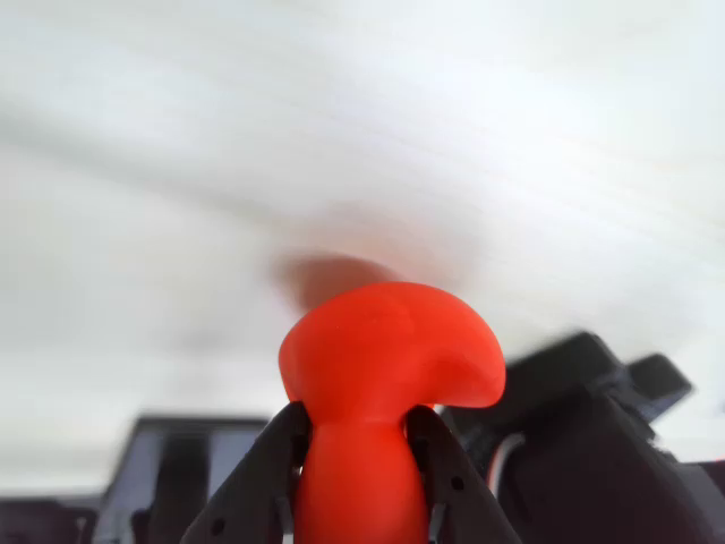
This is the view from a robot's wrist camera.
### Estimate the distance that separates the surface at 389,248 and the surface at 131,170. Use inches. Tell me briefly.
About 3.0 inches apart.

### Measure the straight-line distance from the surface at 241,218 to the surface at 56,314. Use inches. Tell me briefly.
That's roughly 2.5 inches.

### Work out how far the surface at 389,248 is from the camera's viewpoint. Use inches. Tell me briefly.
Depth: 5.0 inches.

